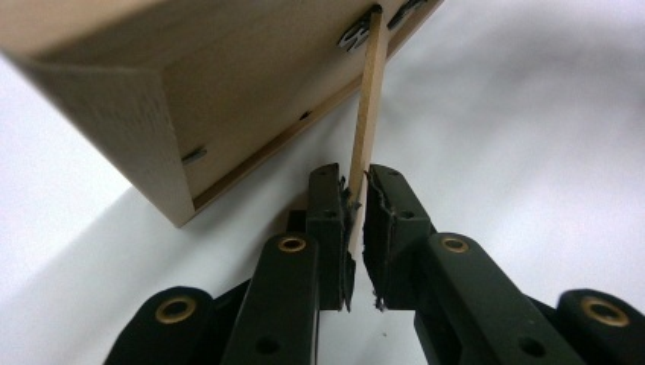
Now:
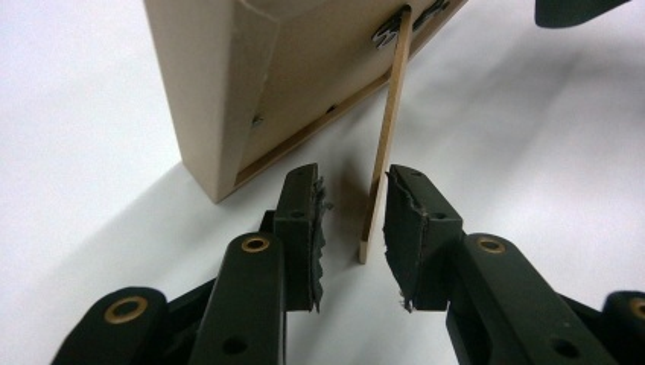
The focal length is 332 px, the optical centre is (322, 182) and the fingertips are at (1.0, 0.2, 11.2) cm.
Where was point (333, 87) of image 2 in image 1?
[301, 96]
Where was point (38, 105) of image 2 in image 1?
out of view
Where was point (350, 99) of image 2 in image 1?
[327, 102]
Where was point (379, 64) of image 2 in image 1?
[354, 66]
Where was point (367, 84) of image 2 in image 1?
[344, 85]
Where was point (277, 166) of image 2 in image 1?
[246, 182]
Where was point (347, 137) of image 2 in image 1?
[330, 140]
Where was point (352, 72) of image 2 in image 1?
[321, 78]
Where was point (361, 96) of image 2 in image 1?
[339, 98]
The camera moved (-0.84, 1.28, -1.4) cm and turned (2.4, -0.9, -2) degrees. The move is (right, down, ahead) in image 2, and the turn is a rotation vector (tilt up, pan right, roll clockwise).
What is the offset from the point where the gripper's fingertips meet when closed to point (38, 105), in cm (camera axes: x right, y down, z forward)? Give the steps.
Match in image 1: out of view, so can't triangulate
Depth ~ 17.3 cm
Right of the camera ~ -15.0 cm
Down from the camera ~ -4.1 cm
Offset = (right, down, depth) - fingertips = (-15.0, -4.1, 17.3) - (1.0, 0.2, 11.2) = (-16.0, -4.3, 6.1) cm
Between the fingers? no
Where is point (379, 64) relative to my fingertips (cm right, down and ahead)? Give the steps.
Match in image 1: (354, 66)
Lens distortion: small
Without the rotation = (354, 66) rotated by (-2.4, 0.9, 2) degrees = (363, 82)
Disparity in y = 82 - 64 = 18 px
Pixels from centre = 82 - 182 = -100 px
Depth = (focal length * move down - pixels from centre * move ahead) / disparity = (332 * 1.28 - (-100) * (-1.4)) / 18 = (424.96 - 140) / 18 = 284.96 / 18 = 15.8 cm
Right of the camera = (x - centre x) * depth / focal length = (379 - 322) * 15.8 / 332 = 2.7 cm
Down from the camera = (y - centre y) * depth / focal length = (64 - 182) * 15.8 / 332 = -5.6 cm
Offset = (right, down, depth) - fingertips = (2.7, -5.6, 15.8) - (1.0, 0.2, 11.2) = (1.7, -5.8, 4.6) cm
Between the fingers? no
